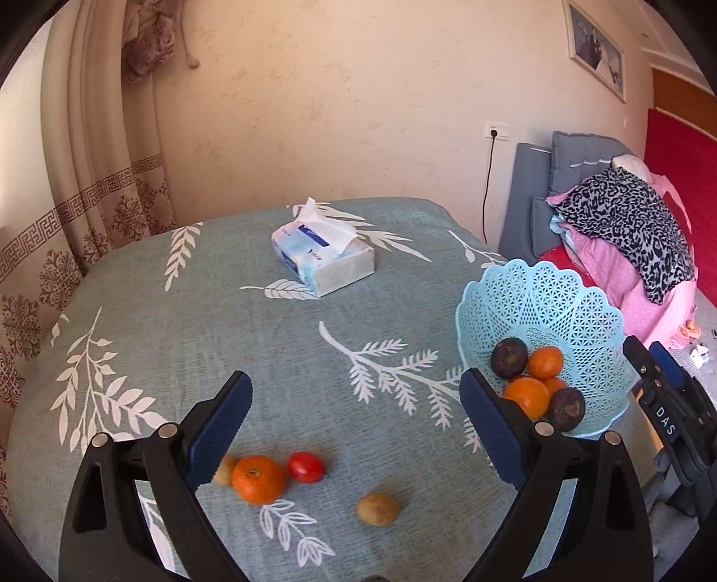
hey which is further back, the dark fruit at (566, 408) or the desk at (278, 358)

the desk

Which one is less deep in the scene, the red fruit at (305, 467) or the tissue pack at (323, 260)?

the red fruit

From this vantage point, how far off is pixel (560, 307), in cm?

27.1 centimeters

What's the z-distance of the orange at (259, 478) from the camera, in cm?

14.8 centimeters

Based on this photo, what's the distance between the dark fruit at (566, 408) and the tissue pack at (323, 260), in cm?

29.0 centimeters

